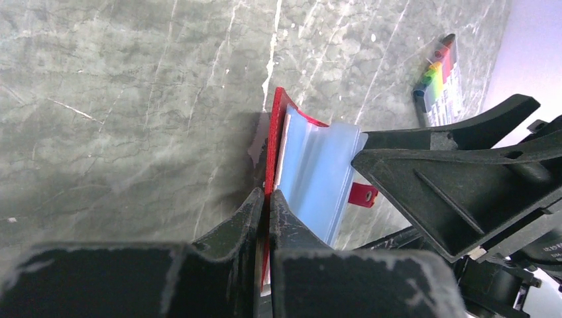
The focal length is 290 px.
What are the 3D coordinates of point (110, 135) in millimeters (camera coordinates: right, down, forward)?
(-80, -12, 134)

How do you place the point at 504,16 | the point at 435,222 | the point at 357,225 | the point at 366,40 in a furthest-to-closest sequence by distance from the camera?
the point at 504,16, the point at 357,225, the point at 366,40, the point at 435,222

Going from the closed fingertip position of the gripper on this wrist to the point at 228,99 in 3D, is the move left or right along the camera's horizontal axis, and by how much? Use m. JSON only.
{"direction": "left", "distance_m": 0.025}

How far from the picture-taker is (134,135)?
0.141 metres

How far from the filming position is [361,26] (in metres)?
0.245

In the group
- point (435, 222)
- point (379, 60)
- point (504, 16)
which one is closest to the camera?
point (435, 222)

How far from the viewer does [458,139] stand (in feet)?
0.673

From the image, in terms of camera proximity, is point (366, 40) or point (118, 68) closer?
point (118, 68)

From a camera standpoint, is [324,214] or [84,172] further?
[324,214]

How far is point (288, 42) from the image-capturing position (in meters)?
0.195

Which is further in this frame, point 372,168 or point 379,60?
point 379,60

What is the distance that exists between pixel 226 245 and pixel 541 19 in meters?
0.805

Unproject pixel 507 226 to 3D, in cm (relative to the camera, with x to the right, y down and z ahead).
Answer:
(11.8, 3.4, 14.6)

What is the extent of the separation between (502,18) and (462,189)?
0.580 meters

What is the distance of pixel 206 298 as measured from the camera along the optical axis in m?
0.045

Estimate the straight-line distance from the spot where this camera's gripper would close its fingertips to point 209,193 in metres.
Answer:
0.049

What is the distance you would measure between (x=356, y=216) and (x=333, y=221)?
0.456ft

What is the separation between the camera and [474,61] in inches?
19.06

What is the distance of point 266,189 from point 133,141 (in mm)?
70

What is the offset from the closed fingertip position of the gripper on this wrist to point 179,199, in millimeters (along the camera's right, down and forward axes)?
(-53, 5, 17)

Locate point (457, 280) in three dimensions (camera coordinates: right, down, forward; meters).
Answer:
(0.254, 0.172, 0.405)

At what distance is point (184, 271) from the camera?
0.035 metres

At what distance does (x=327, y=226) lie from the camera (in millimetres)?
192

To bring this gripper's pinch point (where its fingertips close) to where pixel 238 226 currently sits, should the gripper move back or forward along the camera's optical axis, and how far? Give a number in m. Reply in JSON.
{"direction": "back", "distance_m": 0.055}

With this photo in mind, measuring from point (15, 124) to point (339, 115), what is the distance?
214 mm

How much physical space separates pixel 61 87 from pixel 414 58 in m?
0.336

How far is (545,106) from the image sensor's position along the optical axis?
0.569 meters
